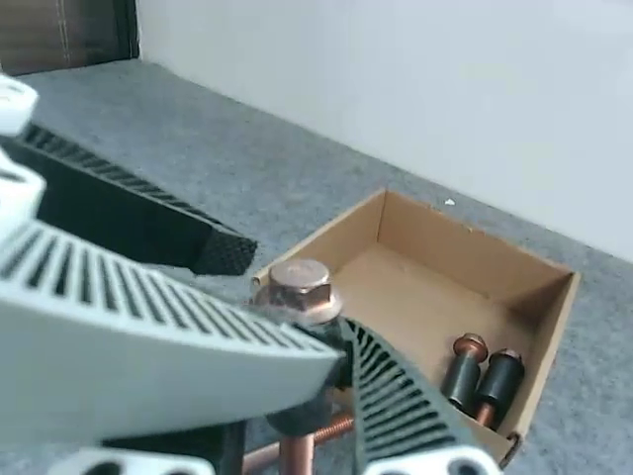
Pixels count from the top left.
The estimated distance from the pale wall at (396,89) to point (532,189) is 7 in.
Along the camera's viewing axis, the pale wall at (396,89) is 19 in out.
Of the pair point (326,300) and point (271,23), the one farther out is point (271,23).
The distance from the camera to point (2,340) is 2 in.
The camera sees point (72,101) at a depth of 21 in.
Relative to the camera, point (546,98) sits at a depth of 16 in.
